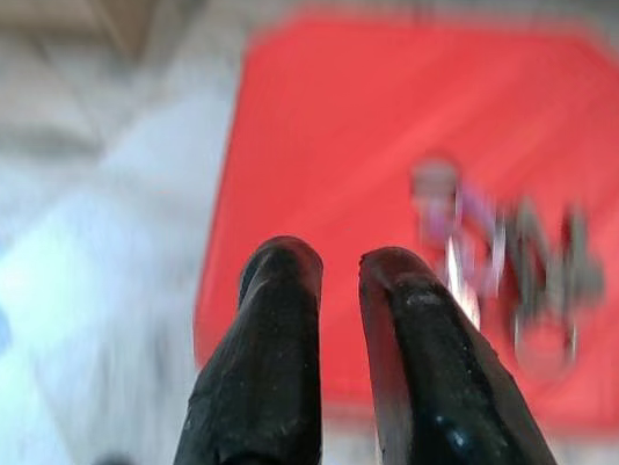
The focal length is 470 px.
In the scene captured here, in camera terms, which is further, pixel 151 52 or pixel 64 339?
pixel 151 52

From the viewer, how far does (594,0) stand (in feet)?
2.826

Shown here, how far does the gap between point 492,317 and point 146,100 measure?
0.750 metres

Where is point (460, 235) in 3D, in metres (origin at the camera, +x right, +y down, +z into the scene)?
(0.082, 0.002, 0.253)

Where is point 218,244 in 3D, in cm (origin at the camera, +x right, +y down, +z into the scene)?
(-5.2, 0.6, 26.3)

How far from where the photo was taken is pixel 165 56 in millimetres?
845

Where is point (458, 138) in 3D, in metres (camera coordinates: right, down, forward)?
(0.089, -0.056, 0.279)

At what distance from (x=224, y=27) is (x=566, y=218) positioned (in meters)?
0.766

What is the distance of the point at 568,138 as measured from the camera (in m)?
0.276

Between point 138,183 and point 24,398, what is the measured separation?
0.359 metres

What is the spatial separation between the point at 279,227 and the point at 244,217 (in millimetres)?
22

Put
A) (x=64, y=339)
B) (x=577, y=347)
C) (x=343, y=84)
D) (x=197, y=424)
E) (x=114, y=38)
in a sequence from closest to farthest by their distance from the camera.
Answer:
(x=197, y=424), (x=577, y=347), (x=343, y=84), (x=64, y=339), (x=114, y=38)

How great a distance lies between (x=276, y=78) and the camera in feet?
0.988

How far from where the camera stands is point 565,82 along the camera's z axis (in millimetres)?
291

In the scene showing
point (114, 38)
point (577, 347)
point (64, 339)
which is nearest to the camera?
point (577, 347)

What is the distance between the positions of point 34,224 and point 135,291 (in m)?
0.217

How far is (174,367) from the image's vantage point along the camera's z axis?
0.660m

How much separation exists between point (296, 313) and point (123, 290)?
2.286 feet

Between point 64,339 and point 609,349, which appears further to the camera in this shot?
point 64,339

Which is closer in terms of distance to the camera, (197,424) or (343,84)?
(197,424)

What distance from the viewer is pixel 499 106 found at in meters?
0.286

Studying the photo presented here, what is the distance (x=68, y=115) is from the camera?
2.689 ft

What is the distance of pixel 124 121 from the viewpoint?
2.658ft
